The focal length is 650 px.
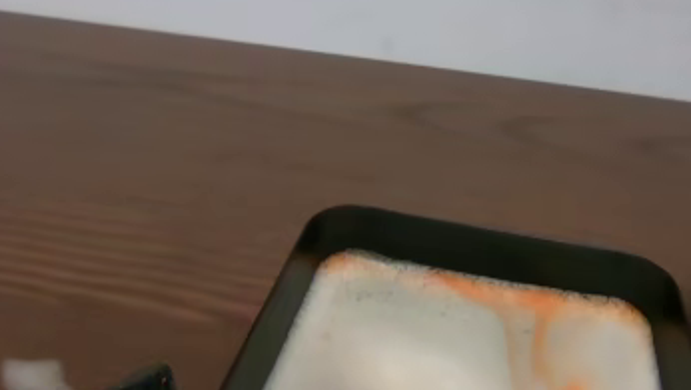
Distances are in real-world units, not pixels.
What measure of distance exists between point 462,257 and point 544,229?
8.2 centimetres

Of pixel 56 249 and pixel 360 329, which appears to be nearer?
pixel 360 329

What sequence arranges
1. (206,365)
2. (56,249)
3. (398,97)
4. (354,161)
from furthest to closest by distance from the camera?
(398,97) → (354,161) → (56,249) → (206,365)

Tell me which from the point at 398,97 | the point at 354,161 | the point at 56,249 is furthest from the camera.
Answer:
the point at 398,97

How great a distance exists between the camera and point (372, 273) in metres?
0.344

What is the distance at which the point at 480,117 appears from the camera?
51.8 cm

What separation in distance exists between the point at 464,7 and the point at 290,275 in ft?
1.060

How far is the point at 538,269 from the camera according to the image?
1.121 ft

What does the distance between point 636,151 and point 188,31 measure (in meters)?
0.402

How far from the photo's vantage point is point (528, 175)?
45.0 cm

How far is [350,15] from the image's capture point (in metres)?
0.568

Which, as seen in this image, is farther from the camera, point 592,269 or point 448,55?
point 448,55

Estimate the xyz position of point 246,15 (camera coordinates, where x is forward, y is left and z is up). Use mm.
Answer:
(584, 85, 159)

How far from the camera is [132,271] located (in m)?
0.360

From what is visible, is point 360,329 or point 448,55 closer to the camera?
point 360,329

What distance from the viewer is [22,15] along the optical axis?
24.57 inches

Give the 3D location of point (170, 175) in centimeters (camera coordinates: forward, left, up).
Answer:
(43.4, 10.9, 1.3)

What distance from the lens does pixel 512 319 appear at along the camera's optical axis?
1.072 feet

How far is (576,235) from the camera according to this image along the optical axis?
0.394 m

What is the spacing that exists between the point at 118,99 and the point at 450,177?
0.844 ft

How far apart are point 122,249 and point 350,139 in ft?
0.579

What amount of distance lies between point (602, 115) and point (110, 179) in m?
0.385

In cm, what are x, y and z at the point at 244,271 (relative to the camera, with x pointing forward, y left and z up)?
(36.3, 5.2, -4.1)
